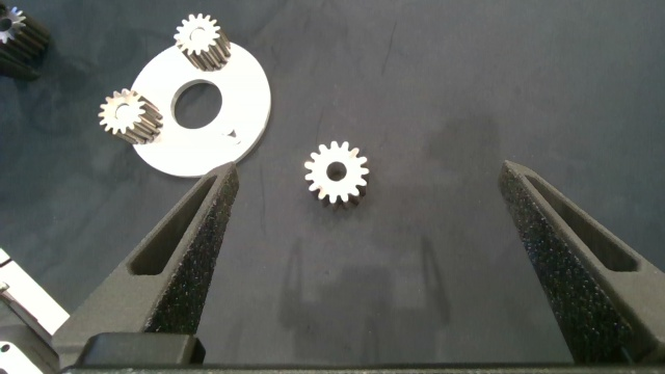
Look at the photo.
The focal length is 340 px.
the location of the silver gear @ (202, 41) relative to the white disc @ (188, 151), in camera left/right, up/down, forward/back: 0.016 m to the right, 0.096 m up and 0.010 m back
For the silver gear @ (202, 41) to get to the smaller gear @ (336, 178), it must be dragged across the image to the right.
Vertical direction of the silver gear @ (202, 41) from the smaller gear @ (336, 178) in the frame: up
